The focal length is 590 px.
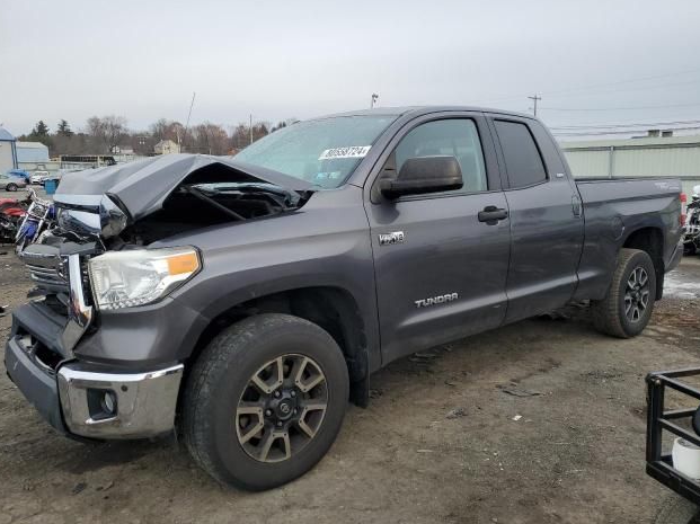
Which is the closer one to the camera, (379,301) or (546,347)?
(379,301)

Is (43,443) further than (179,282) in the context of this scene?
Yes

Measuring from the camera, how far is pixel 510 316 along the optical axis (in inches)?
158

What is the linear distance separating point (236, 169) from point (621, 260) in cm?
365

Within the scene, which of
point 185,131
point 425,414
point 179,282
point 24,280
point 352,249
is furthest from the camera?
point 24,280

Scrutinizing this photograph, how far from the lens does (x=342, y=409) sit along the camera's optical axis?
2.99 meters

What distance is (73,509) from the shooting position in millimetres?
2707

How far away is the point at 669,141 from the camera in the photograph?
62.2ft

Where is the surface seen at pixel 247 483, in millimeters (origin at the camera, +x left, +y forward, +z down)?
(467, 2690, 1012)

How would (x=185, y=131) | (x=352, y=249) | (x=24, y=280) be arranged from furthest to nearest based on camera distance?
(x=24, y=280) → (x=185, y=131) → (x=352, y=249)

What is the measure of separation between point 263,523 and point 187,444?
0.48 metres

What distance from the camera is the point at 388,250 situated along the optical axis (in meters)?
3.20

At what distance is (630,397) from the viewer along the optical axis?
13.0ft

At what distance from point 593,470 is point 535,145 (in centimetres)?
242

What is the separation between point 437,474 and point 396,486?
246 mm

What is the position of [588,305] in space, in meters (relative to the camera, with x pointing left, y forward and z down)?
(-2.12, 5.22, 0.39)

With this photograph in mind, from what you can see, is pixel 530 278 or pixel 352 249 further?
pixel 530 278

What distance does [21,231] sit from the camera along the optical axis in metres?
9.15

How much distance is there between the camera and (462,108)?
3.98 m

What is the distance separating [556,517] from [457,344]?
249 cm

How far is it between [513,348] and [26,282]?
6.99 m

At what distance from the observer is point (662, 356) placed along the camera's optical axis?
4783 millimetres

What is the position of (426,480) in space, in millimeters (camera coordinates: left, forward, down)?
(-380, 2916, 1082)
